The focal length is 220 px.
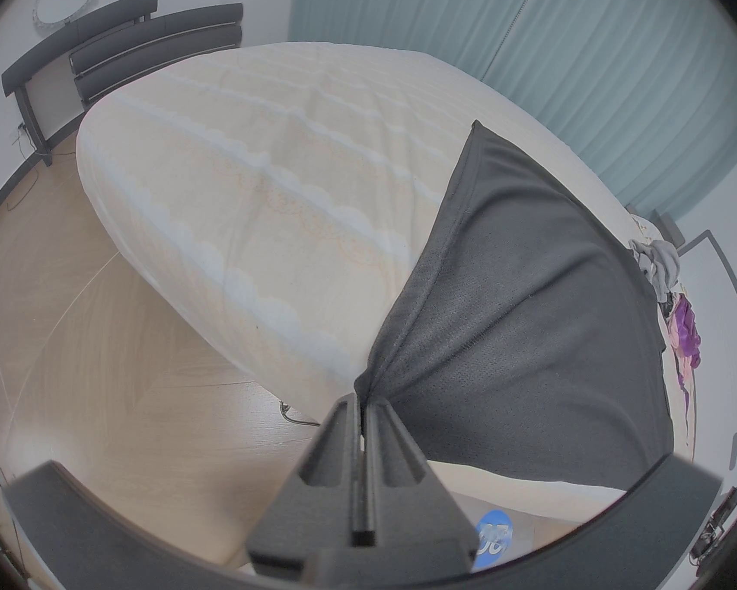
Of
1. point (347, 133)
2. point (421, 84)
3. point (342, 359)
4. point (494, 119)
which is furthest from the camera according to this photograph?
point (494, 119)

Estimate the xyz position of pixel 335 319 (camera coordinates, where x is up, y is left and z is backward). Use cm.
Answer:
(-1.2, 1.7, -11.5)

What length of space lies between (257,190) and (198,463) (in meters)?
0.559

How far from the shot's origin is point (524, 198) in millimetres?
200

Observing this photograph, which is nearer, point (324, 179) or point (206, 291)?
point (206, 291)

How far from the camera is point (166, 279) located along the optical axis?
12.2cm

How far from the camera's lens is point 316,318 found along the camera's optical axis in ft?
0.371

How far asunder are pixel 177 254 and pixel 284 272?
0.073 metres

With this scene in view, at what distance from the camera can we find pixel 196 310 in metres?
0.123

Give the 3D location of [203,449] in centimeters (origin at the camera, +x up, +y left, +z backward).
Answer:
(-33.6, 34.8, -35.3)

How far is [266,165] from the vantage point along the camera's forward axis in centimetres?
13.8

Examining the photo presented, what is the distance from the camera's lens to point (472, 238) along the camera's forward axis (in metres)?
0.153

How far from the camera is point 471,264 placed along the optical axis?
14.2 cm

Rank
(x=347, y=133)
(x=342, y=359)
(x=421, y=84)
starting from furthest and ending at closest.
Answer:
(x=421, y=84) → (x=347, y=133) → (x=342, y=359)

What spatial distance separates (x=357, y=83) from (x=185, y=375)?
658 mm

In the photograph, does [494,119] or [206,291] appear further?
[494,119]

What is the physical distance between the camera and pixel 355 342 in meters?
0.113

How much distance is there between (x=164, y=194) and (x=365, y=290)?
6.11 inches

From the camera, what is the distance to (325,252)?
0.126 meters

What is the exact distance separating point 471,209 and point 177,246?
21.3cm

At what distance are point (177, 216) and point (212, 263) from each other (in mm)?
46

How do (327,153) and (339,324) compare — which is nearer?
(339,324)

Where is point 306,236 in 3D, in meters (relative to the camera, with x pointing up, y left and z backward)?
(0.034, 0.036, -0.126)
